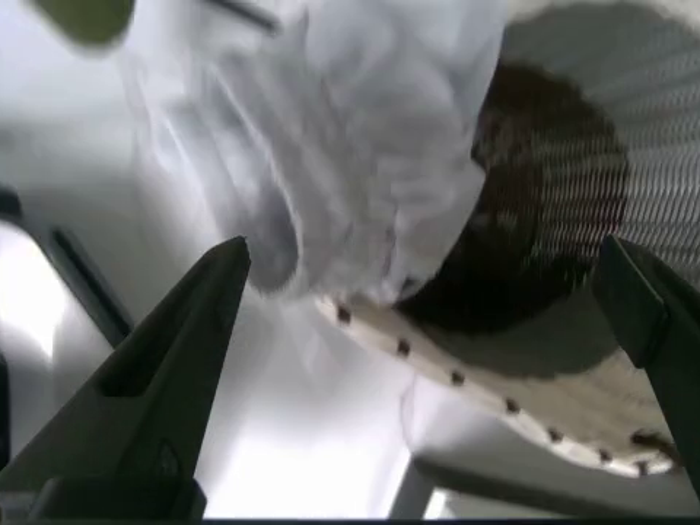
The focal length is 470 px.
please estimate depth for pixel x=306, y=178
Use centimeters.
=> ~17.6cm.
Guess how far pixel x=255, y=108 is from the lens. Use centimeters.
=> ~18.3cm.
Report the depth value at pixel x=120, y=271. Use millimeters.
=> ~602mm.
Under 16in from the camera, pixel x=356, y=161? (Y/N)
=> Y.
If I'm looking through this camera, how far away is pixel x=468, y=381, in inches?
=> ~10.0in.
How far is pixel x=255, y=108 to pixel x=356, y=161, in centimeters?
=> ~4.3cm.
